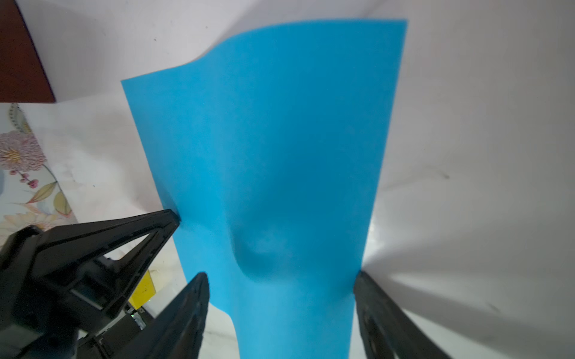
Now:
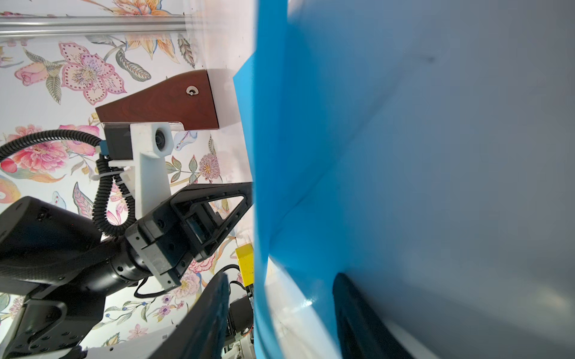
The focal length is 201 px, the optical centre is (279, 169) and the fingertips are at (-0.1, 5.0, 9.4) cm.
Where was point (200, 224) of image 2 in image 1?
[93, 285]
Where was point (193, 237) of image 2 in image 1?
[84, 309]
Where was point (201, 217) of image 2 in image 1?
[93, 275]
